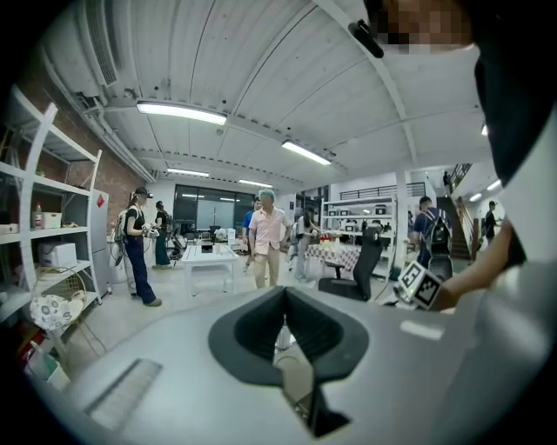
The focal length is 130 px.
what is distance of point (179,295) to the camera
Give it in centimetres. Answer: 163.8 cm
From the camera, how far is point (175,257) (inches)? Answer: 127.9 in
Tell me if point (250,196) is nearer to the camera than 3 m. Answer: nope
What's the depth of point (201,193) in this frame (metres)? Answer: 4.236 m
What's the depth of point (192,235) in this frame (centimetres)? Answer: 420.8 cm
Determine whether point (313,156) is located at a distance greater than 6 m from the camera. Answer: nope
